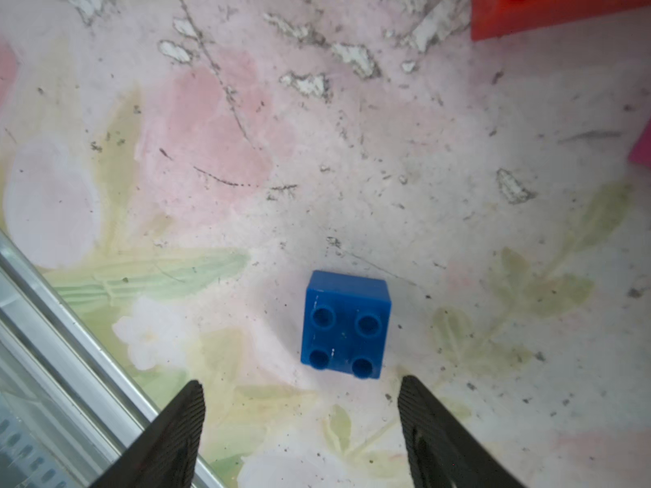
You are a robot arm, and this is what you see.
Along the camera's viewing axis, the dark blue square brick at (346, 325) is 0.10 meters out.
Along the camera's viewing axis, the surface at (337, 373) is 0.13 meters out.
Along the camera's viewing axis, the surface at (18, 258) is 0.14 meters out.
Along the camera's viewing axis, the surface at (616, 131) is 0.10 meters out.
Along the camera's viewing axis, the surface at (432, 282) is 0.12 meters out.
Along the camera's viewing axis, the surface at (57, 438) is 0.16 meters out.
